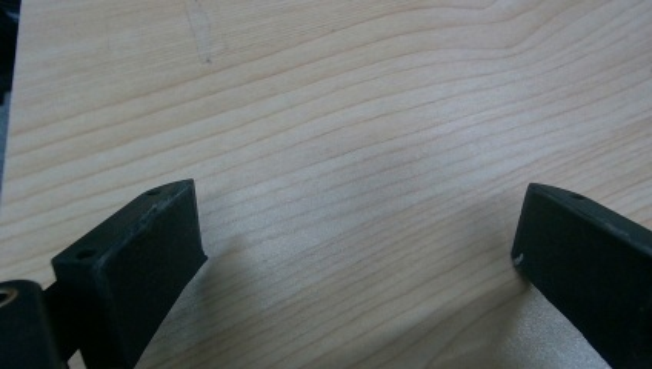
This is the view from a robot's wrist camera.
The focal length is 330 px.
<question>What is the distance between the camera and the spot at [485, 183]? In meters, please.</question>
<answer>0.108 meters or so.</answer>
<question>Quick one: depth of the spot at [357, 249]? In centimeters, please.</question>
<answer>Around 10.1 centimeters.</answer>
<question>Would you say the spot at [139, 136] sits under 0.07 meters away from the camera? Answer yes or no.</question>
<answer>no</answer>
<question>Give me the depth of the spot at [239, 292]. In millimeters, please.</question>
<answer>Around 97 millimeters.</answer>
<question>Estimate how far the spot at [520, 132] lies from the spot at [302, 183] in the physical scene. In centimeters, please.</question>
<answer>Around 7.8 centimeters, point to point.</answer>
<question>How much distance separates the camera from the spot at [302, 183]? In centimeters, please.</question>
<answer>Roughly 11.2 centimeters.</answer>
